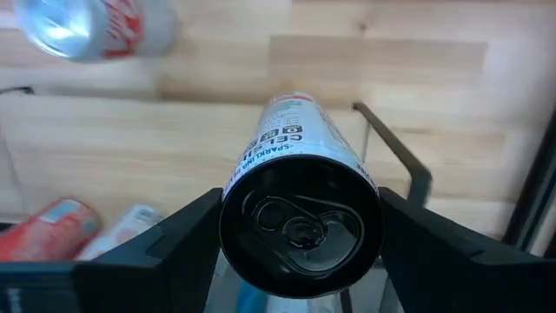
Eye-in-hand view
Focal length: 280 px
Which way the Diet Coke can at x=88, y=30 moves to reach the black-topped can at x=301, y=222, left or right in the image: right.
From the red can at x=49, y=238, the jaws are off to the right as seen in the photo.
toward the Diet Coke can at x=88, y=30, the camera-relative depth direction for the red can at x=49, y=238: closer
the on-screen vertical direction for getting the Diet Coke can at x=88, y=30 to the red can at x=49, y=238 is down
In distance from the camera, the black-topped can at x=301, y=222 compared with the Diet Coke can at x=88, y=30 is closer.
